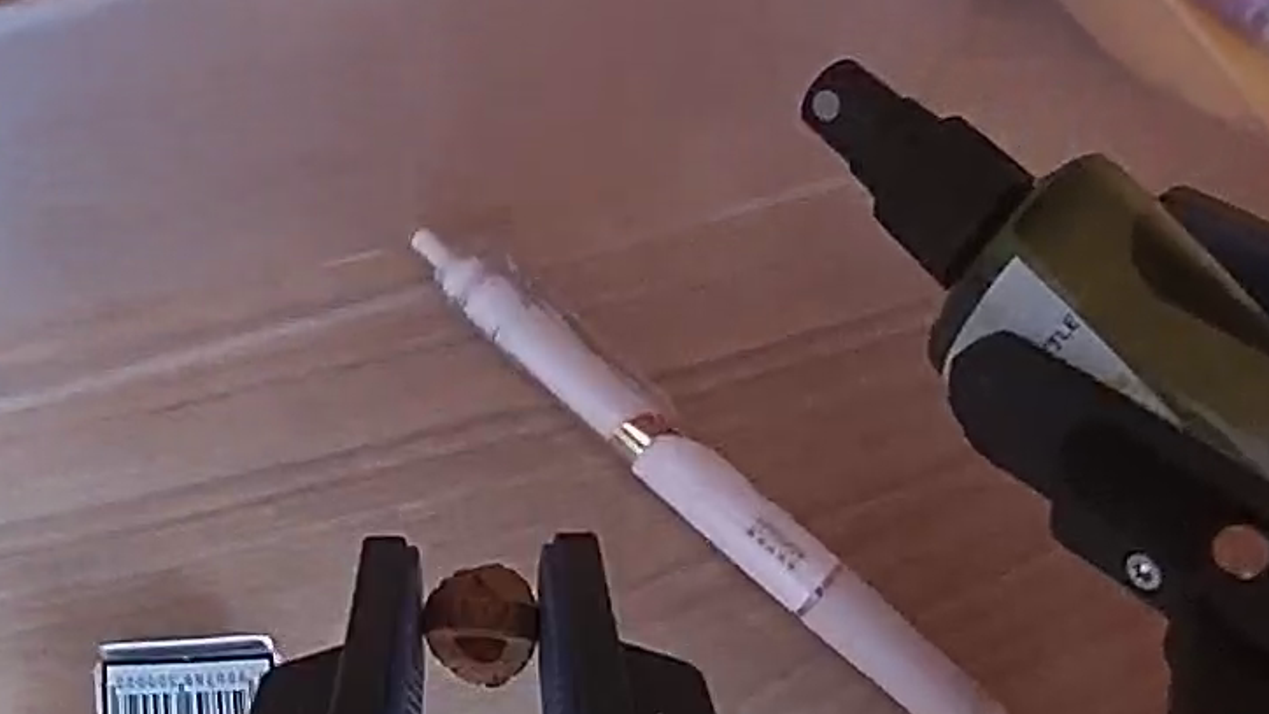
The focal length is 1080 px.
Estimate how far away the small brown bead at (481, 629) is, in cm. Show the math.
Physical size ≈ 1.4 cm
Opposite edges: (481, 567), (481, 686)
Size in pixels = 686 - 567 = 119 px
Distance = focal length × physical size / size in pixels = 1080 × 1.4 / 119 = 12.7 cm
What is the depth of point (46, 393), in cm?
17.8
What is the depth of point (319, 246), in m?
0.193
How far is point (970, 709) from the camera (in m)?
0.149
